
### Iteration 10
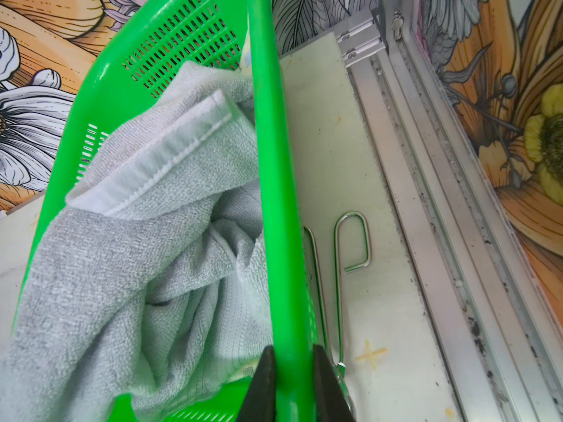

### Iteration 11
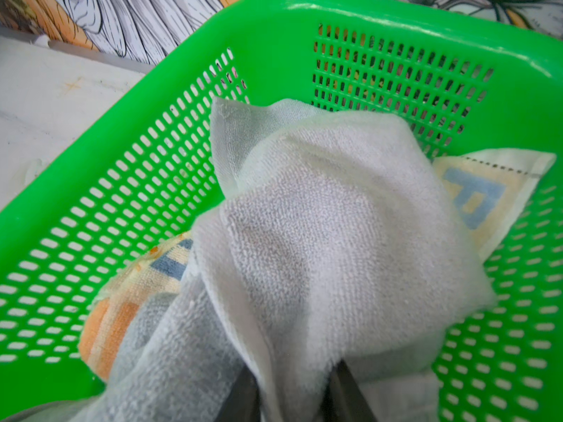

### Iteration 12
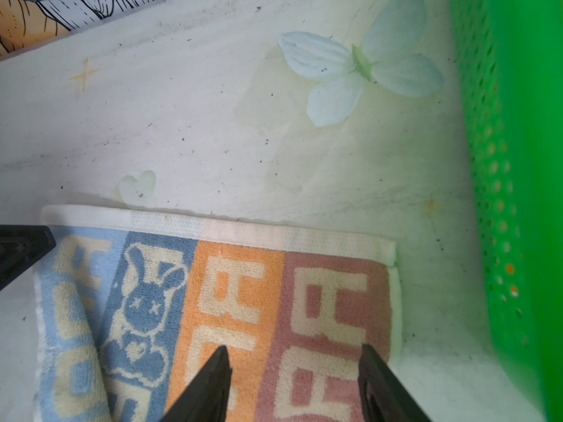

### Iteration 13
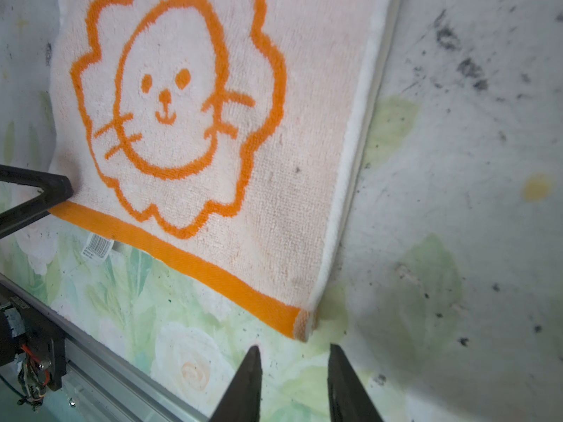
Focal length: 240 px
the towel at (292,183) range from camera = 114 mm.
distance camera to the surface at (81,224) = 202 mm.
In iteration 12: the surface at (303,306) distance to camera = 137 mm.
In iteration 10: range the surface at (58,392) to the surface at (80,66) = 354 mm.
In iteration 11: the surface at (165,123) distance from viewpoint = 176 mm.
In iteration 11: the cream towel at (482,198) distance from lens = 153 mm.
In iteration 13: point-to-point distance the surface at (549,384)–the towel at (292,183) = 121 mm.
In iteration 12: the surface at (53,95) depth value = 244 mm.
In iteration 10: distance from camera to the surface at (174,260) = 155 mm.
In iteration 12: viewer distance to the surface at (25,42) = 307 mm.
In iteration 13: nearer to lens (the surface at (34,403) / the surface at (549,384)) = The surface at (549,384).
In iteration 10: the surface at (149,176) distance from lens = 133 mm.
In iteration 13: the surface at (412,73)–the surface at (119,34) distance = 180 mm.
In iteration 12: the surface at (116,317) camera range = 169 mm.
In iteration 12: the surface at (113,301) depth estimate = 173 mm.
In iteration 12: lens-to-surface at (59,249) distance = 191 mm.
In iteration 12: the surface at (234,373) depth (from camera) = 138 mm.
